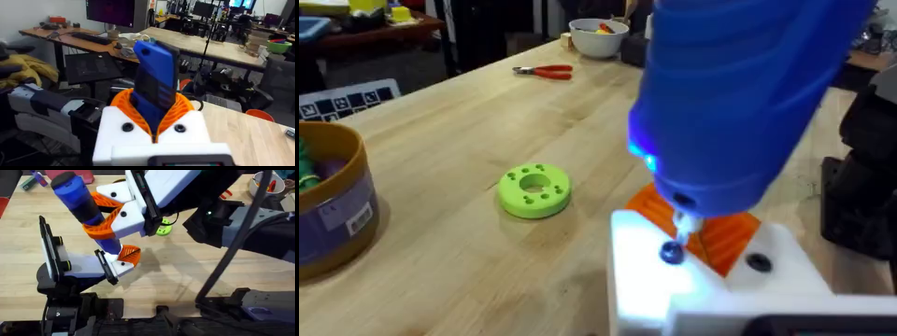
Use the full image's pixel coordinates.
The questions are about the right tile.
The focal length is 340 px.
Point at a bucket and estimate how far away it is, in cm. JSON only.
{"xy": [332, 201], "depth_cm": 28.8}
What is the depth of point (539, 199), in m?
0.396
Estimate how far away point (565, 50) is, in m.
0.920
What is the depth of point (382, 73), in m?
2.970
